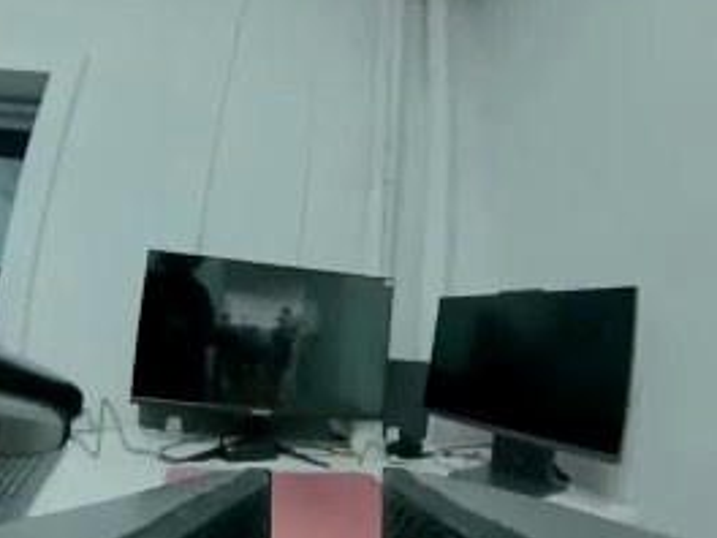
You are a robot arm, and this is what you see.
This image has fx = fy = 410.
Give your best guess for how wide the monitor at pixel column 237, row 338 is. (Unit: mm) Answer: 370 mm
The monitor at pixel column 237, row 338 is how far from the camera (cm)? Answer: 96.6 cm
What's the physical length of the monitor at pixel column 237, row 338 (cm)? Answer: 61.6 cm
